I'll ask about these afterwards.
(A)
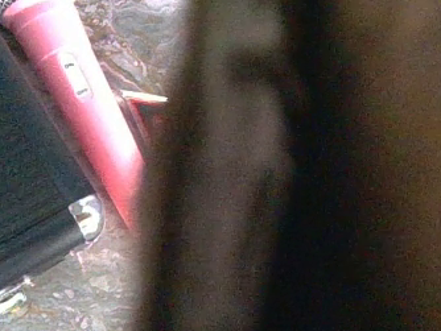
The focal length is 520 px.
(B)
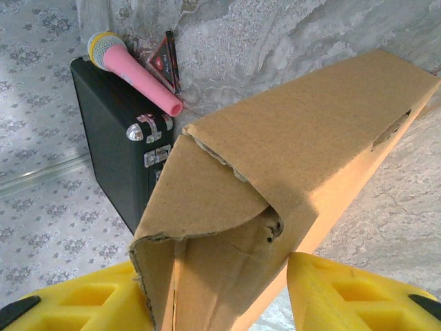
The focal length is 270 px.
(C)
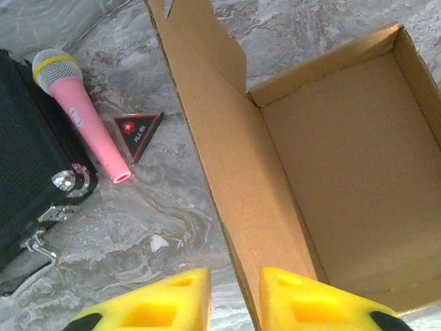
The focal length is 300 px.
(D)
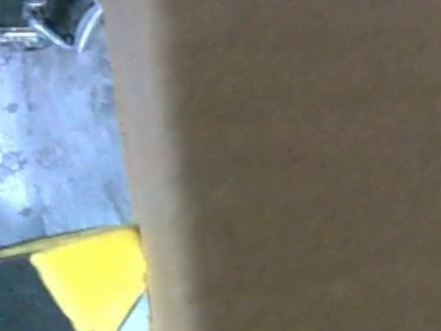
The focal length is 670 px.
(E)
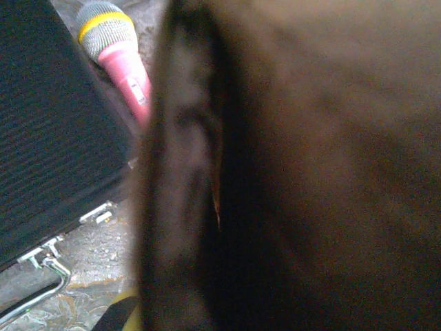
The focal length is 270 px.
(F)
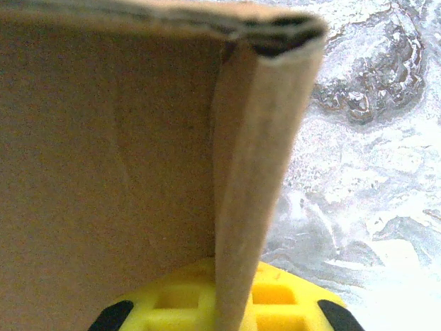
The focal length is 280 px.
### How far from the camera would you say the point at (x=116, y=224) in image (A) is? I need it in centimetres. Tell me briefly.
Depth: 28.1 centimeters.

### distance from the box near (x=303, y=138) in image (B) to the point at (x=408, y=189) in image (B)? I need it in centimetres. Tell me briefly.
Straight line: 13.0 centimeters.

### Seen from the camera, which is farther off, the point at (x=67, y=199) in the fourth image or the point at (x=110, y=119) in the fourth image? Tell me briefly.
The point at (x=67, y=199) in the fourth image is the more distant one.

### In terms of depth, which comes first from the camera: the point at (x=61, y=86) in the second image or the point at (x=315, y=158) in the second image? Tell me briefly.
The point at (x=315, y=158) in the second image, it seems.

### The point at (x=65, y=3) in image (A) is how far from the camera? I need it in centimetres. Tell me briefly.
Somewhere near 26.7 centimeters.

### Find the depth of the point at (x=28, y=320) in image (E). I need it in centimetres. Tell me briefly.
Somewhere near 22.0 centimeters.

